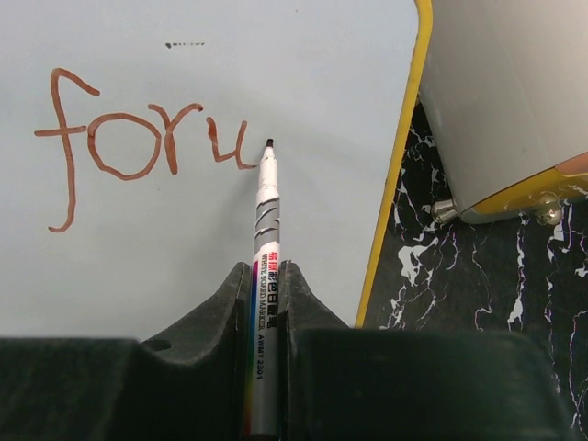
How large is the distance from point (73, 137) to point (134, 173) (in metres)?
0.031

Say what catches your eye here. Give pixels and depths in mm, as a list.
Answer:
- whiteboard marker (266, 225): 153 mm
- drum (540, 92): 245 mm

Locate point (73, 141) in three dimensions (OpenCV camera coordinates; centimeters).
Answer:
(-9.9, -3.5, 17.5)

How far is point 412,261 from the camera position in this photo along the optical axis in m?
0.396

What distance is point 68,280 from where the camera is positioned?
223 millimetres

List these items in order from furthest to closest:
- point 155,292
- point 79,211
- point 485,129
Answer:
point 485,129 > point 155,292 > point 79,211

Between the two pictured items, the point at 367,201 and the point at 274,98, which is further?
the point at 367,201

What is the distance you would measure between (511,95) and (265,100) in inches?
6.93

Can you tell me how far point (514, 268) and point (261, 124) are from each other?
0.349 metres

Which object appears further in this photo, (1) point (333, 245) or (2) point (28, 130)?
(1) point (333, 245)

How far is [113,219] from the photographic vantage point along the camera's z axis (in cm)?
20.6

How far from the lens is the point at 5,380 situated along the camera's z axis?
0.102 feet

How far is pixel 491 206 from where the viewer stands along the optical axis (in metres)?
0.302

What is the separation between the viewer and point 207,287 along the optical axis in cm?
25.8

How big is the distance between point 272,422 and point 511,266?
0.401 meters

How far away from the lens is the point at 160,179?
199 mm

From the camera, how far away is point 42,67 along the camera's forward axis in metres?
0.155

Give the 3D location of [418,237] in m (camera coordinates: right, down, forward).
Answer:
(0.126, 0.017, 0.405)
